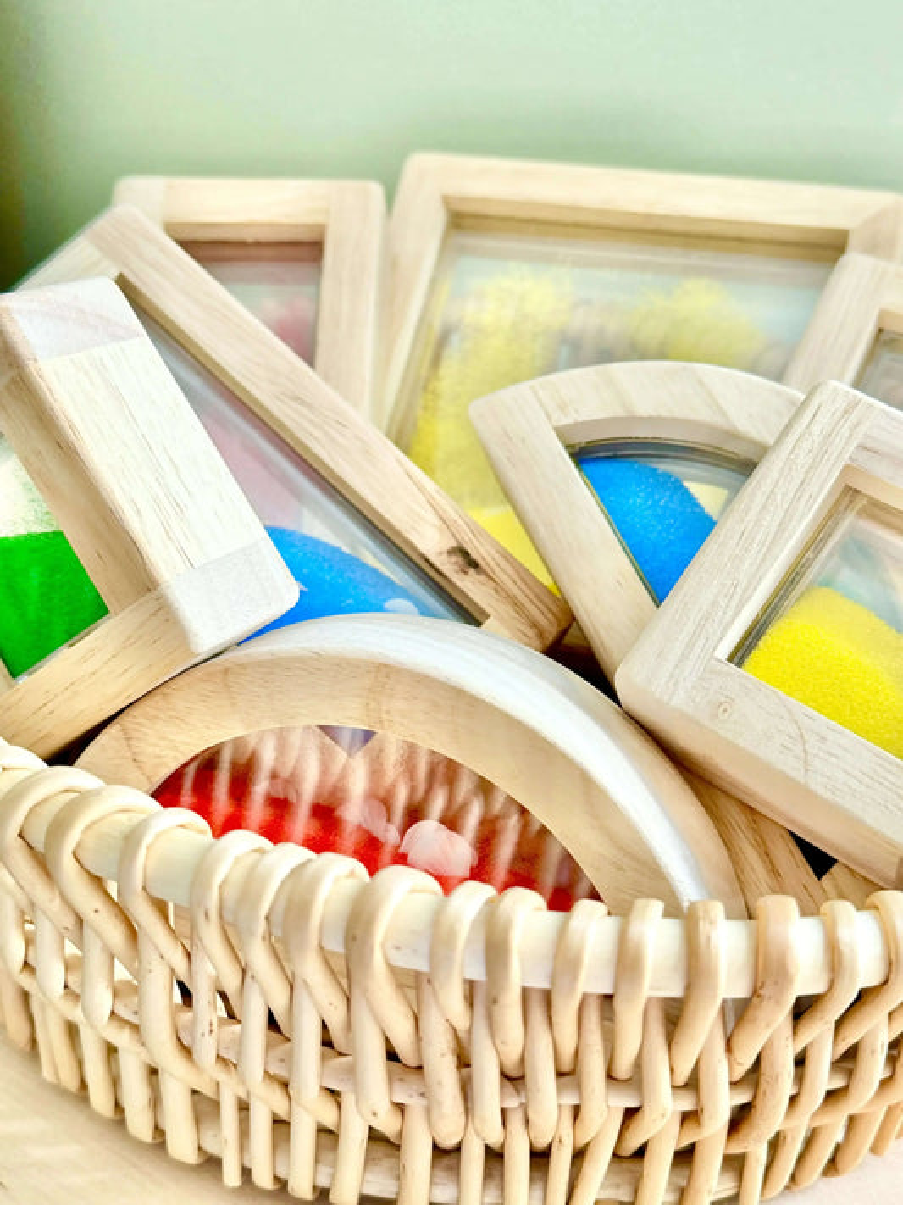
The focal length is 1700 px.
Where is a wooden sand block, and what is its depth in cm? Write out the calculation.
Position in the image: (459, 727)
Endpoints: (180, 677), (714, 829)
Apparent span = √((714 − 180)² + (829 − 677)²) = 555 px
Actual span ≈ 10.8 cm
Depth = focal length × actual span / apparent span = 1700 × 10.8 / 555 = 33.1 cm
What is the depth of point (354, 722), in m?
0.34
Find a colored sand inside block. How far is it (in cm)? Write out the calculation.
Position in the image: (375, 810)
Endpoints: (178, 770), (588, 882)
Apparent span = √((588 − 178)² + (882 − 770)²) = 425 px
Actual span ≈ 8.5 cm
Depth = focal length × actual span / apparent span = 1700 × 8.5 / 425 = 34.0 cm
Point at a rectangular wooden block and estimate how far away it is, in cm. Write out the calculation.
Position in the image: (305, 439)
Endpoints: (82, 236), (549, 643)
Apparent span = √((549 − 82)² + (643 − 236)²) = 619 px
Actual span ≈ 14.8 cm
Depth = focal length × actual span / apparent span = 1700 × 14.8 / 619 = 40.6 cm
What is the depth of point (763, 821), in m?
0.35
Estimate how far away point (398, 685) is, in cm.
33.0
